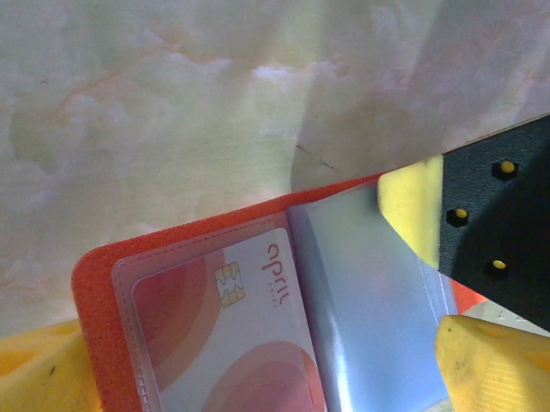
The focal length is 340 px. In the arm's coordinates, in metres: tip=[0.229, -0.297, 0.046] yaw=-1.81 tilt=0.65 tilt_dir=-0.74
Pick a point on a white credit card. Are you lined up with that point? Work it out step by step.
White credit card: pixel (232, 344)
Where the gripper would land if lowered straight down: (268, 303)
Offset right in the picture ≈ -0.012 m
Offset up in the picture ≈ -0.010 m
Picture right, in the arm's axes = (cos(yaw), sin(yaw)) = (cos(-1.81), sin(-1.81)) = (-0.237, -0.972)
Picture up, in the arm's axes = (-sin(yaw), cos(yaw)) = (0.972, -0.237)
Move = offset right × picture right + offset up × picture up = -0.012 × (-0.237, -0.972) + (-0.010) × (0.972, -0.237) = (-0.007, 0.014) m
New position = tip + move = (0.229, -0.297) + (-0.007, 0.014) = (0.222, -0.283) m
Length of the move = √((-0.007)² + 0.014²) = 0.016 m
Lined up (within 0.02 m)? 0.016 < 0.02, so yes
